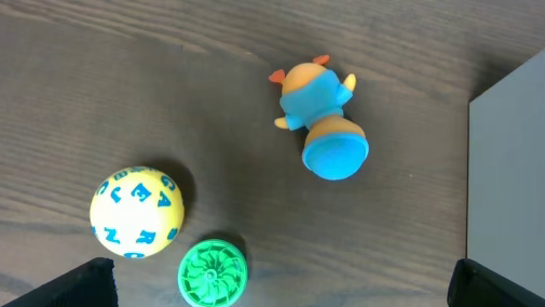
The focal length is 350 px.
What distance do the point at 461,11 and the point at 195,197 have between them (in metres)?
0.341

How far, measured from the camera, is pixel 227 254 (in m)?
0.266

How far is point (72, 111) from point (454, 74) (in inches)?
14.60

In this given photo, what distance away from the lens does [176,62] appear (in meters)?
0.338

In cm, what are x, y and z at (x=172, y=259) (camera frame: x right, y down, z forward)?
(-8.2, 8.7, 28.6)

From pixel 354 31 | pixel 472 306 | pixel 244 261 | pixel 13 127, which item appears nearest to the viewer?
pixel 472 306

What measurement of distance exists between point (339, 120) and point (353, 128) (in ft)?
0.043

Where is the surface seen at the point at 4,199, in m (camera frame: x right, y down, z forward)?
(-0.222, 0.038, 0.292)

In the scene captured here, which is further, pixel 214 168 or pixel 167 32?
pixel 167 32

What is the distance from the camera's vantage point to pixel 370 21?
1.199ft

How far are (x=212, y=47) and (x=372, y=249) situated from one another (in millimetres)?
241

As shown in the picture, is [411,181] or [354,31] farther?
[354,31]

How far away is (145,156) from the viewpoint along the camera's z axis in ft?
1.016

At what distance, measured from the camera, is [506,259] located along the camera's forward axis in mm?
254

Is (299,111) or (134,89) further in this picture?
(134,89)

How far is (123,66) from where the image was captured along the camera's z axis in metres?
0.334

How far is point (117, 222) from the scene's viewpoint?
233mm

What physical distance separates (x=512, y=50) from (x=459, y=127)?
4.56 inches

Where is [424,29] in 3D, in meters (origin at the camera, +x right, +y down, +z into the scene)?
(0.161, -0.131, 0.366)

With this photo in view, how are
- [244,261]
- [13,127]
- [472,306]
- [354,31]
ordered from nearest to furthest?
1. [472,306]
2. [244,261]
3. [13,127]
4. [354,31]

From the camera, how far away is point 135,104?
32.3cm

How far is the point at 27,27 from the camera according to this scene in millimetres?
340

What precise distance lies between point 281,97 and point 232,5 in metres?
0.127
